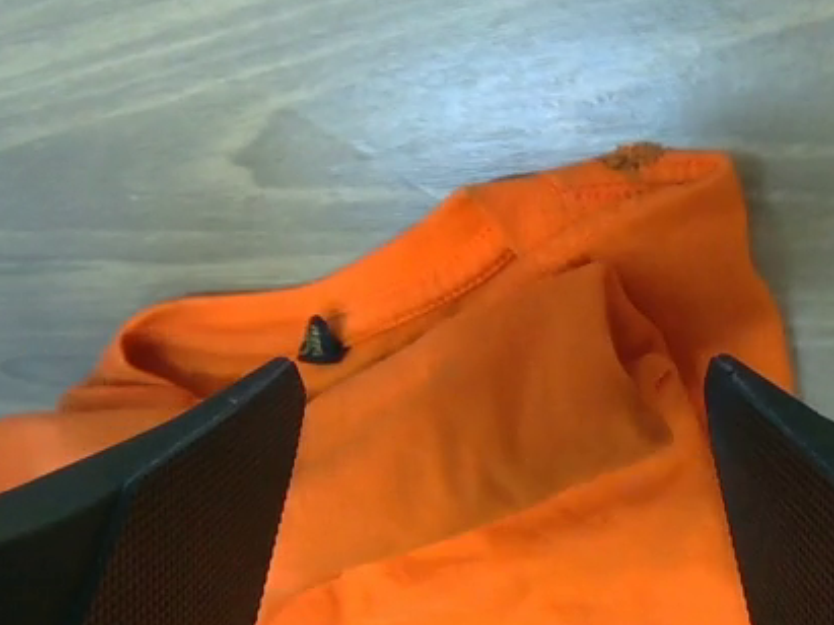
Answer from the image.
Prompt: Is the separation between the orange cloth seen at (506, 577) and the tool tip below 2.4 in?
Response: Nope.

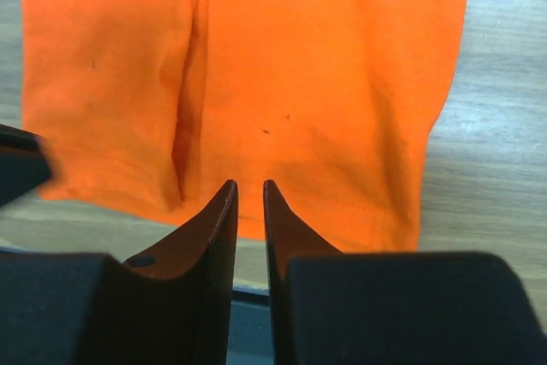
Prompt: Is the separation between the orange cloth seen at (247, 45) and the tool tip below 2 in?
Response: Nope.

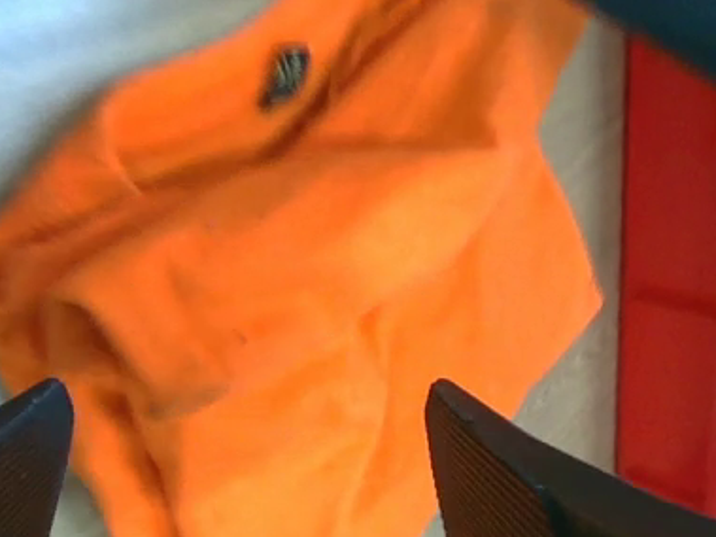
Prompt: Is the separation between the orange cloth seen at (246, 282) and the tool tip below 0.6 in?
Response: Nope.

